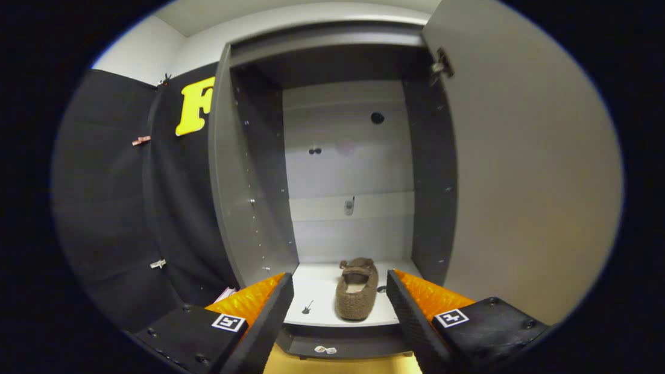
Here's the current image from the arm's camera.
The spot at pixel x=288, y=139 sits fifty-three centimetres from the camera.
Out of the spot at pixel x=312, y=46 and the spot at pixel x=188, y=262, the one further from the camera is the spot at pixel x=188, y=262.
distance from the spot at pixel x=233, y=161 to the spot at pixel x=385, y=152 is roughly thirty-eight centimetres
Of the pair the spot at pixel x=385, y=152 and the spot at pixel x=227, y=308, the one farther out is the spot at pixel x=385, y=152.
